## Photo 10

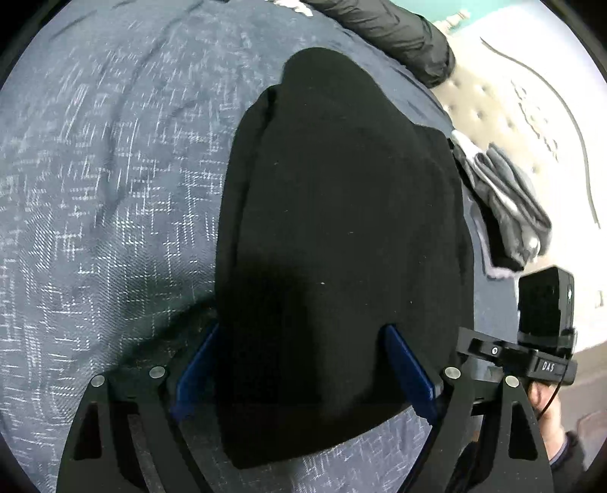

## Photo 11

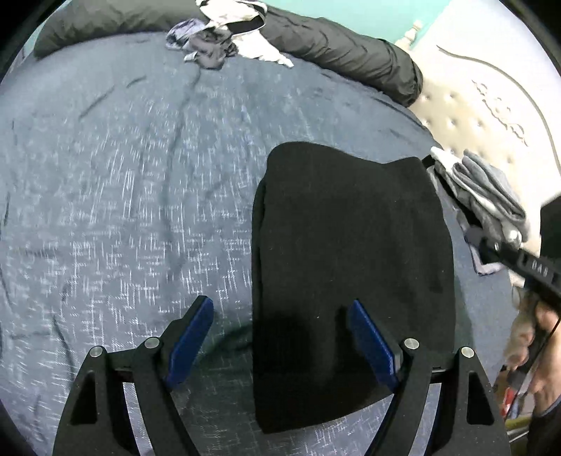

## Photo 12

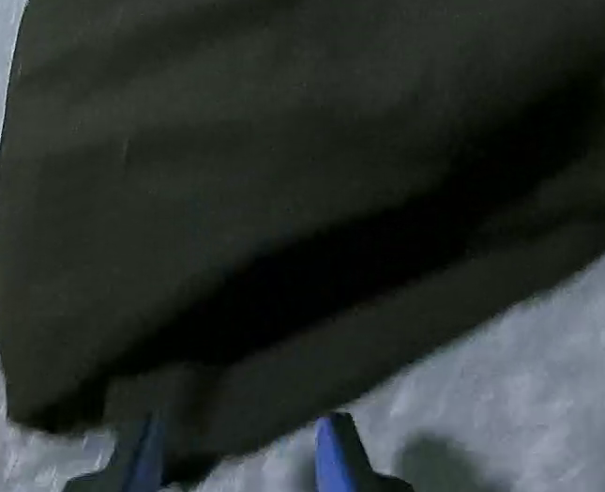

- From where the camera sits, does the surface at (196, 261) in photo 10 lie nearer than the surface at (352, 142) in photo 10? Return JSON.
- {"estimate": true}
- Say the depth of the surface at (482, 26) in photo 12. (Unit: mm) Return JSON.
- {"estimate_mm": 122}
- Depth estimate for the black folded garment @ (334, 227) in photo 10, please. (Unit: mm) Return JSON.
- {"estimate_mm": 127}
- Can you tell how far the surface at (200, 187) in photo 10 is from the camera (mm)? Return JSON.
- {"estimate_mm": 119}
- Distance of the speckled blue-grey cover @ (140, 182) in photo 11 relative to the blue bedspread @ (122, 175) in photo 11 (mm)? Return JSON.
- {"estimate_mm": 22}
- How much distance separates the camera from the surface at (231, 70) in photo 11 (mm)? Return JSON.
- {"estimate_mm": 356}
